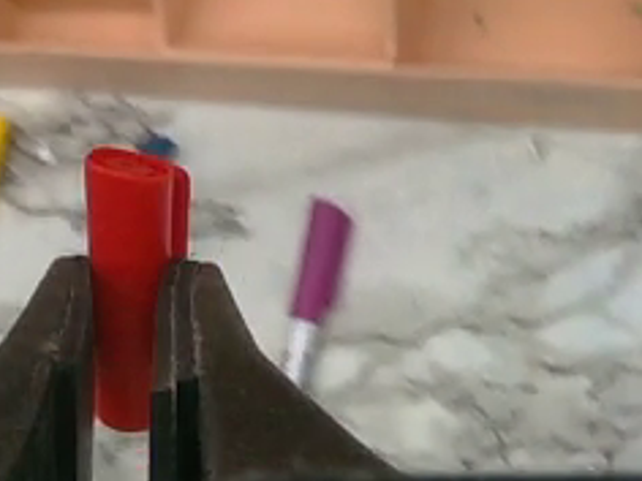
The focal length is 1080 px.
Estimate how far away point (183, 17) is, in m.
0.379
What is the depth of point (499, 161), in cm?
35.6
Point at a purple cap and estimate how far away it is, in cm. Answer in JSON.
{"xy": [327, 224], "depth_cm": 36.0}
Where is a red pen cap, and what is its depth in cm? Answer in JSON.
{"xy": [134, 191], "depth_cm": 13.6}
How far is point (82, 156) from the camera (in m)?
0.414
